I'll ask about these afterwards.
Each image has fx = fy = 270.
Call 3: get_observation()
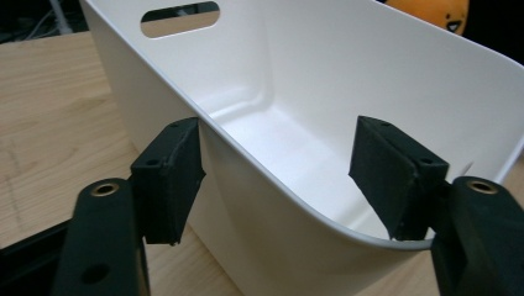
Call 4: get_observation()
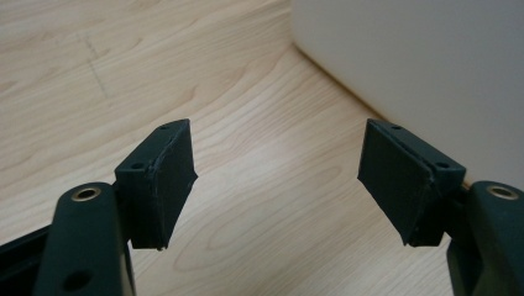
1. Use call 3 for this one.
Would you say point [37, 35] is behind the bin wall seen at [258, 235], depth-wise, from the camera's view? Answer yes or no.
yes
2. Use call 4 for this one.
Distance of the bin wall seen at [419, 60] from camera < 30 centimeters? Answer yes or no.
yes
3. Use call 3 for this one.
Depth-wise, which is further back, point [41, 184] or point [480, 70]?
point [41, 184]
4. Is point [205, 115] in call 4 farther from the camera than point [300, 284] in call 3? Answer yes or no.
yes
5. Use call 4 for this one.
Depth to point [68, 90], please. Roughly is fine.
23 centimeters
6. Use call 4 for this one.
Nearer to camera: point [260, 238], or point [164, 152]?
point [164, 152]
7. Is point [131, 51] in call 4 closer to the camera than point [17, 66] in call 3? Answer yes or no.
yes
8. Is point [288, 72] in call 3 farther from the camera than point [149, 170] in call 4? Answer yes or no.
yes
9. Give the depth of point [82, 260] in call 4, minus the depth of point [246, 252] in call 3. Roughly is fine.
-8 centimeters
